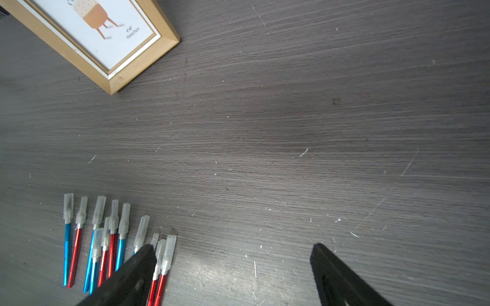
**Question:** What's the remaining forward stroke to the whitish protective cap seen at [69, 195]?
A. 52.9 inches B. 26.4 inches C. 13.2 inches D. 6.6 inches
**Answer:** D.

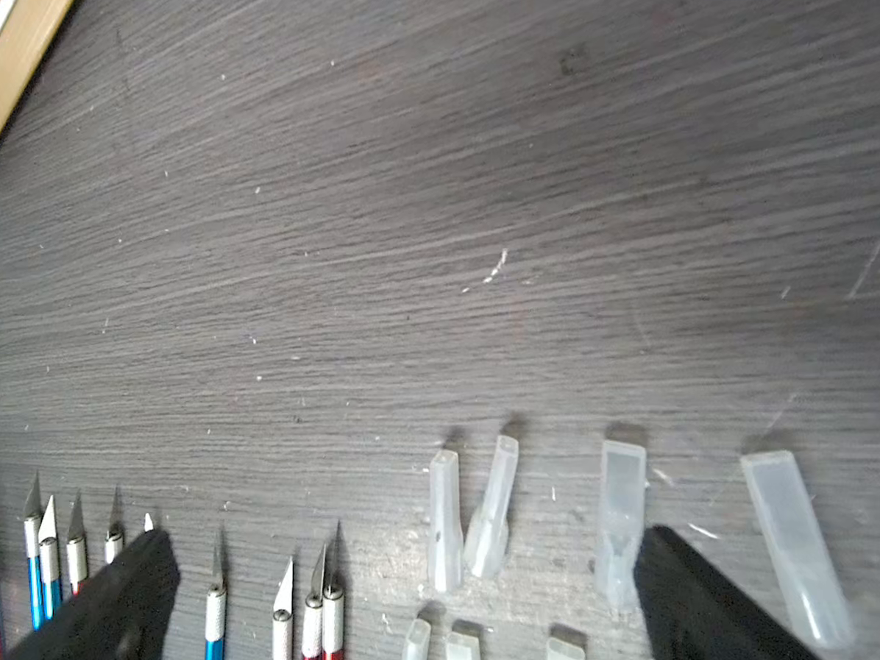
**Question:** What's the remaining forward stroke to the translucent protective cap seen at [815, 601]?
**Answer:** 0.6 inches

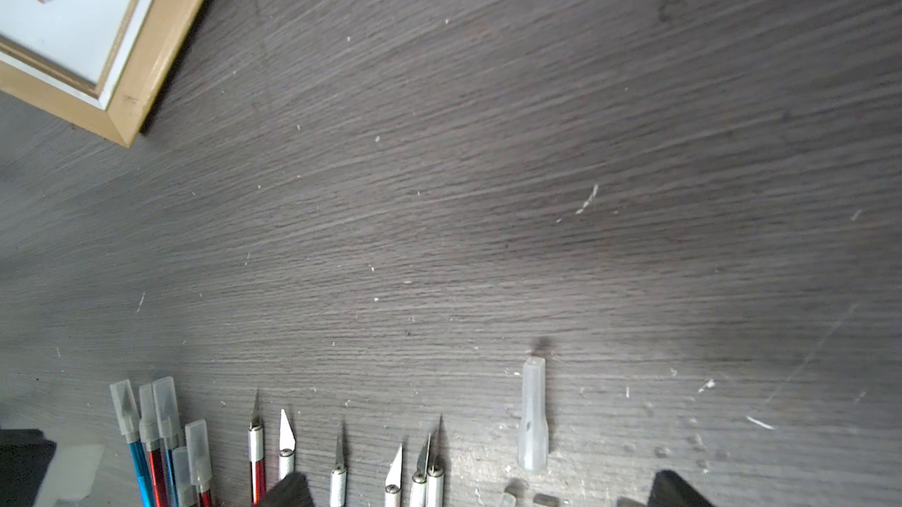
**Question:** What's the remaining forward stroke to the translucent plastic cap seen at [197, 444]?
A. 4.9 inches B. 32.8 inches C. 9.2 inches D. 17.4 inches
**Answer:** A.

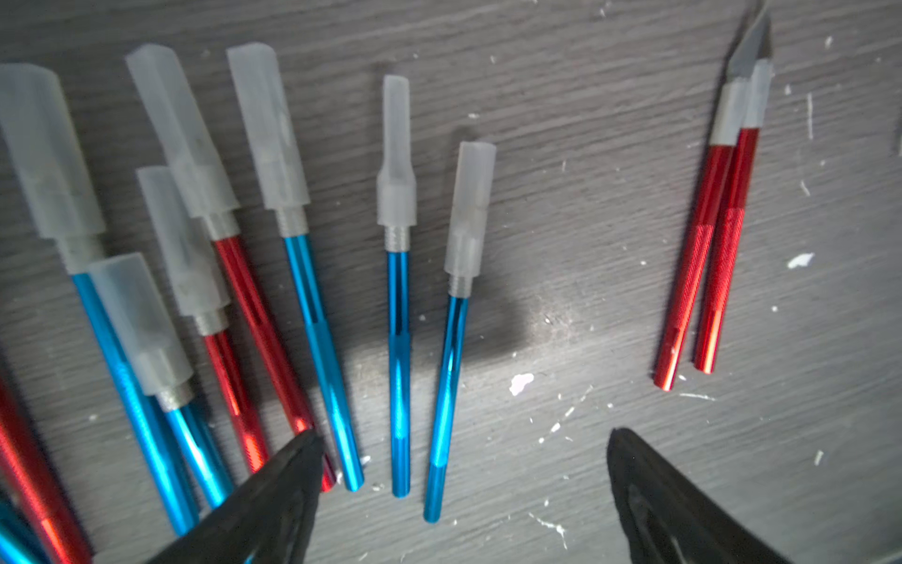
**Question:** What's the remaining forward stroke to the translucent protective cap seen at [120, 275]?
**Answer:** 0.8 inches

